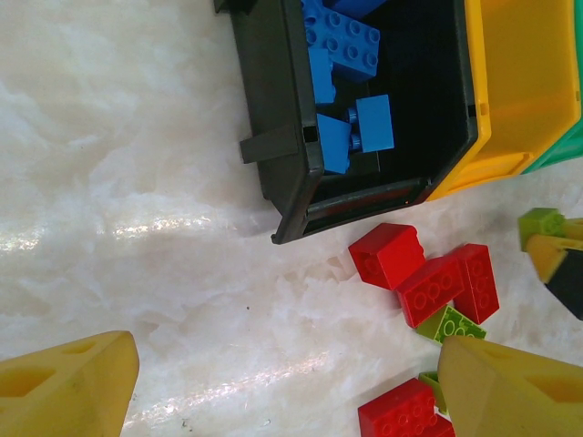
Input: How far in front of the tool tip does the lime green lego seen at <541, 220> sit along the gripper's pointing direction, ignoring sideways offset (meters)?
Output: 0.199 meters
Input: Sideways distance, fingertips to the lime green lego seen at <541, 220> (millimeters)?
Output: 212 millimeters to the right
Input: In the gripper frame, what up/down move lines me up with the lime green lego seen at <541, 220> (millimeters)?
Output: 57 millimeters down
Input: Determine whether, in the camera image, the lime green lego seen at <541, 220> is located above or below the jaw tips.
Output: above
